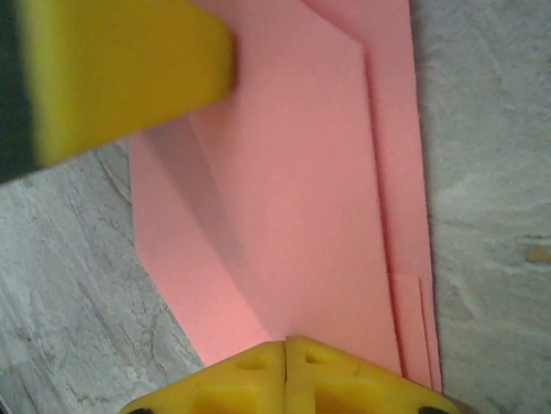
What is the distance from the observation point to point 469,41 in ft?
0.205

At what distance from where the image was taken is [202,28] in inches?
3.13

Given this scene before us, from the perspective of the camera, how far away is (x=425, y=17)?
0.066 meters

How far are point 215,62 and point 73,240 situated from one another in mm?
126

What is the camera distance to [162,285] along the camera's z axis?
133mm

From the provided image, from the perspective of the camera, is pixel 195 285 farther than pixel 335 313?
Yes

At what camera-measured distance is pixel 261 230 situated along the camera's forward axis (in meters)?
0.094

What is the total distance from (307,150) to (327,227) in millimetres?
15

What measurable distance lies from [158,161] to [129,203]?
0.087 ft

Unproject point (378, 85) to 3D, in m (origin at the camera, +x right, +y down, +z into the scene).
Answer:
(0.017, -0.020, 0.071)

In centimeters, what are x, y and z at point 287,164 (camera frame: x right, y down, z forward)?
(0.2, -0.8, 8.5)

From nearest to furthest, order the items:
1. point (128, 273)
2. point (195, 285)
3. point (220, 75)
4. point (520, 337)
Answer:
1. point (520, 337)
2. point (220, 75)
3. point (195, 285)
4. point (128, 273)

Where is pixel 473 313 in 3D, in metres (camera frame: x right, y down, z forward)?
(0.031, 0.017, 0.068)

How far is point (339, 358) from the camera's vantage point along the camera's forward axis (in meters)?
0.080

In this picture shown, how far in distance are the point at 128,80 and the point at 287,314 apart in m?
0.056

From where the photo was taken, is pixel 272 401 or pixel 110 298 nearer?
pixel 272 401

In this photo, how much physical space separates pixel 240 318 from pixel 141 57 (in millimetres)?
64

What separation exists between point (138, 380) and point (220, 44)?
0.403ft

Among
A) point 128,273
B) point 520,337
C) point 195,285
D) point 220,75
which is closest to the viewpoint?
point 520,337

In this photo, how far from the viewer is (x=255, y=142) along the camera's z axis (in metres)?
0.091

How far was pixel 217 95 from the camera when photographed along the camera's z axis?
8.6 cm

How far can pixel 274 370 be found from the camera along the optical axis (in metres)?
0.076

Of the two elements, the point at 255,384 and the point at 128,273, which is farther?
the point at 128,273
